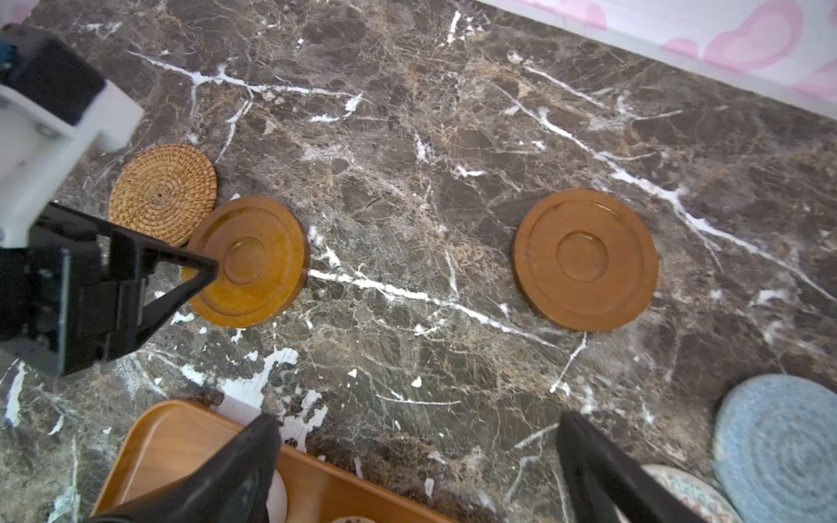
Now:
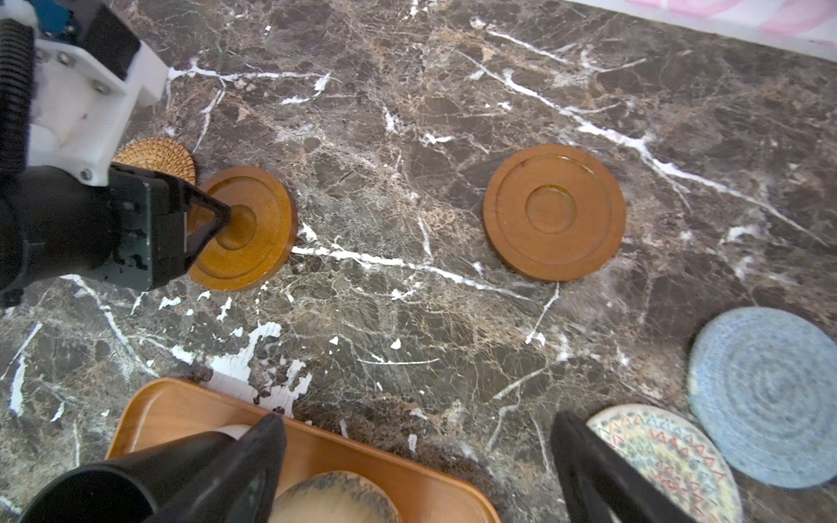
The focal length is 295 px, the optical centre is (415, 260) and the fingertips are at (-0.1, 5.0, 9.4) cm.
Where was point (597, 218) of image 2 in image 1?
[629, 270]
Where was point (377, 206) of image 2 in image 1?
[404, 236]
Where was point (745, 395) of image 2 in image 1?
[771, 466]
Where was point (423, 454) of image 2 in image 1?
[439, 500]
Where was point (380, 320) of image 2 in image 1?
[402, 356]
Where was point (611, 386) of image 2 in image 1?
[635, 444]
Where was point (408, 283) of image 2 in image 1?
[432, 319]
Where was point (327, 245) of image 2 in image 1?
[350, 272]
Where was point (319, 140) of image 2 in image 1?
[347, 162]
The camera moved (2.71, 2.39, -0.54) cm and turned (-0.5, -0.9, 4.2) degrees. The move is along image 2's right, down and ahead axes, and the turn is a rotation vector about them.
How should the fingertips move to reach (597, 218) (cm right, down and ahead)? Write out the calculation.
Match in image 1: (629, 270)
Lens distortion: small
With the camera's turn undone = (629, 270) rotated by (0.5, 0.9, -4.2) degrees = (636, 251)
Shift in x = 636 − 597 = 39 px
Pixels from centre = 636 − 415 = 221 px
Depth = (focal length × move right − pixels from centre × move ahead) / shift = (295 × 2.71 − 221 × (-0.54)) / 39 = (799.45 − (-119.34)) / 39 = 918.79 / 39 = 23.6 cm
Right of the camera ≈ 14.6 cm
Down from the camera ≈ -3.1 cm
Offset = (right, down, depth) − fingertips = (14.6, -3.1, 23.6) − (-0.1, 5.0, 9.4) = (14.7, -8.1, 14.2) cm
Would closing now pinch that exact spot? no
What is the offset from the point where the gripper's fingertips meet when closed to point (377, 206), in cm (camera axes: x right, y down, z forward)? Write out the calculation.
Match in image 1: (404, 236)
Lens distortion: small
With the camera's turn undone = (404, 236) rotated by (0.5, 0.9, -4.2) degrees = (407, 234)
Shift in x = 407 − 377 = 30 px
Pixels from centre = 407 − 415 = -8 px
Depth = (focal length × move right − pixels from centre × move ahead) / shift = (295 × 2.71 − (-8) × (-0.54)) / 30 = (799.45 − 4.32) / 30 = 795.13 / 30 = 26.5 cm
Right of the camera ≈ -3.5 cm
Down from the camera ≈ -4.5 cm
Offset = (right, down, depth) − fingertips = (-3.5, -4.5, 26.5) − (-0.1, 5.0, 9.4) = (-3.4, -9.5, 17.1) cm
Would closing now pinch that exact spot? no
